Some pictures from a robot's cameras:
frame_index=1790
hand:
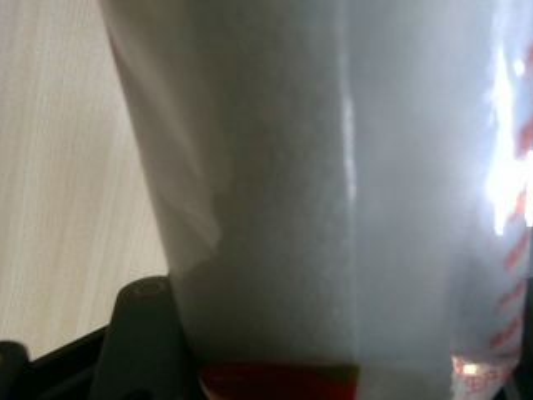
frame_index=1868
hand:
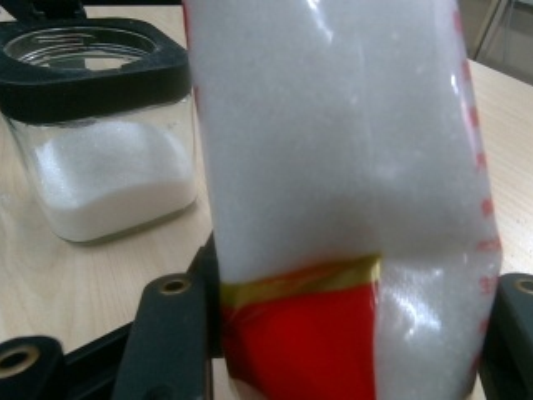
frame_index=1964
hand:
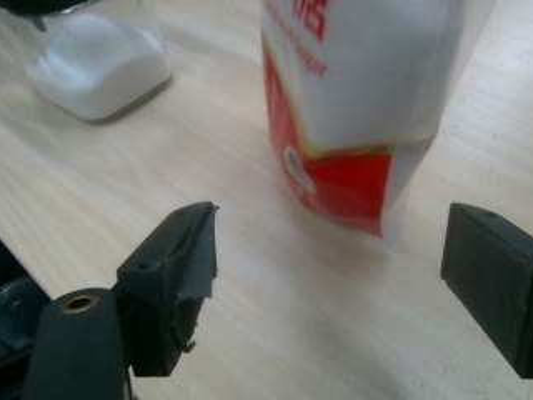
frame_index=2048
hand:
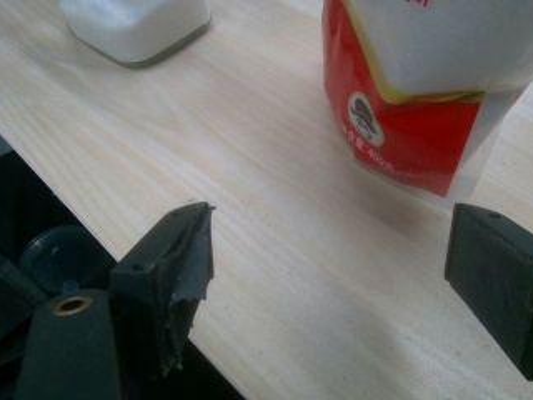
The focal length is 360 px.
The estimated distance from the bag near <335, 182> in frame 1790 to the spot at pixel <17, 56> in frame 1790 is 0.157 m.
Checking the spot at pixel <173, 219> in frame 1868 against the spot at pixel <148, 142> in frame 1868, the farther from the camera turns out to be the spot at pixel <173, 219> in frame 1868.
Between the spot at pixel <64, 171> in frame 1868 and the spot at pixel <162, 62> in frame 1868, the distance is 0.065 m.
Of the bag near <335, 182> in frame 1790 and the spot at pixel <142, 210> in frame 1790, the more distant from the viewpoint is the spot at pixel <142, 210> in frame 1790.
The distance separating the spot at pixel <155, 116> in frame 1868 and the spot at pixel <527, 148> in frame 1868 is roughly 0.324 m.
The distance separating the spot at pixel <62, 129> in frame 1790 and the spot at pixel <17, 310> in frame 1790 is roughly 0.092 m.
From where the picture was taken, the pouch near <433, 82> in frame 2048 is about 0.104 m away.
